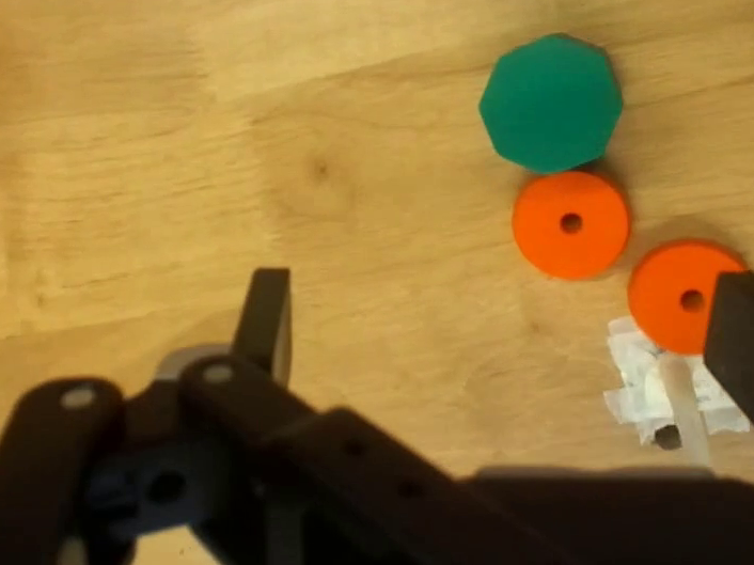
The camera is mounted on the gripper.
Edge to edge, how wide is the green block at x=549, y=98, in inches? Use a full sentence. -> The width across the green block at x=549, y=98 works out to 1.5 in.
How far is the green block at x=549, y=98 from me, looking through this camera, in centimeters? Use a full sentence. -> Looking through the camera, the green block at x=549, y=98 is about 21.8 cm away.
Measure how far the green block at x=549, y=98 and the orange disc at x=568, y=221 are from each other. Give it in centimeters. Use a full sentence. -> The straight-line distance between the green block at x=549, y=98 and the orange disc at x=568, y=221 is 5.5 cm.
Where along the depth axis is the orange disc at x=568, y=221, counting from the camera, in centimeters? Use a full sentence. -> The orange disc at x=568, y=221 appears at a camera distance of 25.7 cm.
